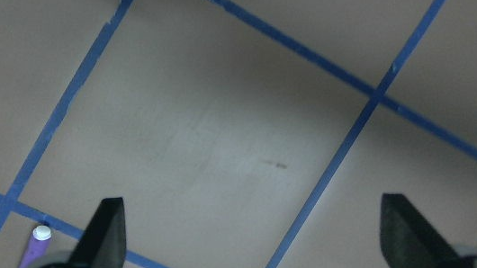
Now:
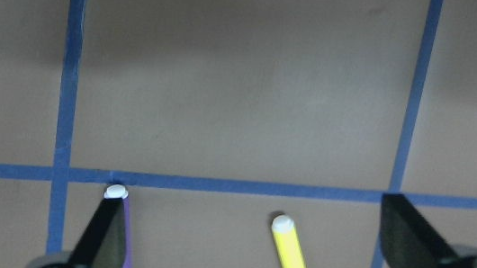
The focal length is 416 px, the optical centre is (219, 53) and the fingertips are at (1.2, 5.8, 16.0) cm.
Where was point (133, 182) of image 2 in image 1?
[58, 228]
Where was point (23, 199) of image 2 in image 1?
out of view
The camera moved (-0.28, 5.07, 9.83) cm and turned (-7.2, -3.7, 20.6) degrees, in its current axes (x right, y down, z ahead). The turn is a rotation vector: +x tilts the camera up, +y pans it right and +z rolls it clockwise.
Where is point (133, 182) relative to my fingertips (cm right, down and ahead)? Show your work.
Same point in image 1: (58, 228)
Lens distortion: small
Corrected for the turn = (58, 228) rotated by (7.2, 3.7, -20.6) degrees = (152, 205)
Disparity in y = 205 - 182 = 23 px
Pixels from centre = 205 - 53 = 152 px
Depth = (focal length · move down - pixels from centre · move ahead) / disparity = (416 · 5.07 - 152 · 9.83) / 23 = (2109.12 - 1494.16) / 23 = 614.96 / 23 = 26.7 cm
Right of the camera = (x - centre x) · depth / focal length = (133 - 219) · 26.7 / 416 = -5.5 cm
Down from the camera = (y - centre y) · depth / focal length = (182 - 53) · 26.7 / 416 = 8.3 cm
From the fingertips = (right, down, depth) - fingertips = (-5.5, 8.3, 26.7) - (1.2, 5.8, 16.0) = (-6.7, 2.5, 10.7) cm
Is that point where the fingertips would close? no
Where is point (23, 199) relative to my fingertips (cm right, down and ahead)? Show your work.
Same point in image 1: out of view, so can't triangulate
Depth ≈ 26.1 cm
Right of the camera = (x - centre x) · depth / focal length = (23 - 219) · 26.1 / 416 = -12.3 cm
Down from the camera = (y - centre y) · depth / focal length = (199 - 53) · 26.1 / 416 = 9.2 cm
From the fingertips = (right, down, depth) - fingertips = (-12.3, 9.2, 26.1) - (1.2, 5.8, 16.0) = (-13.5, 3.4, 10.1) cm
Is that point where the fingertips would close? no
